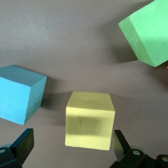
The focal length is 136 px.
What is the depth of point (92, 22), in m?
0.191
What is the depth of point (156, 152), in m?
0.247
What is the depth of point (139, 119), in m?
0.230
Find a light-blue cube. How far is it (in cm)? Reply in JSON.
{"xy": [11, 92], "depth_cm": 17.1}
